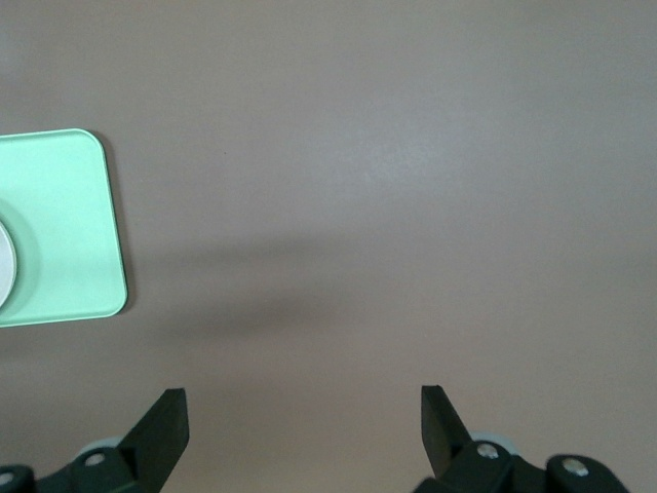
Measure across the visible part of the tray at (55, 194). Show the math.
True span: about 26.8 cm
Opposite edges: (47, 131), (64, 319)
Span in pixels = sqrt((64 - 47)^2 + (319 - 131)^2) = 189 px
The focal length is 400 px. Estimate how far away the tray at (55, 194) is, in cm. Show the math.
Depth = focal length * true span / span in pixels = 400 * 26.8 / 189 = 56.7 cm
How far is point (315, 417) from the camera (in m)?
0.60
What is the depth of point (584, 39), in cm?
52.8
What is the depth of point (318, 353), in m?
0.58
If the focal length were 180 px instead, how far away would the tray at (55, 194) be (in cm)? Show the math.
Depth = focal length * true span / span in pixels = 180 * 26.8 / 189 = 25.5 cm
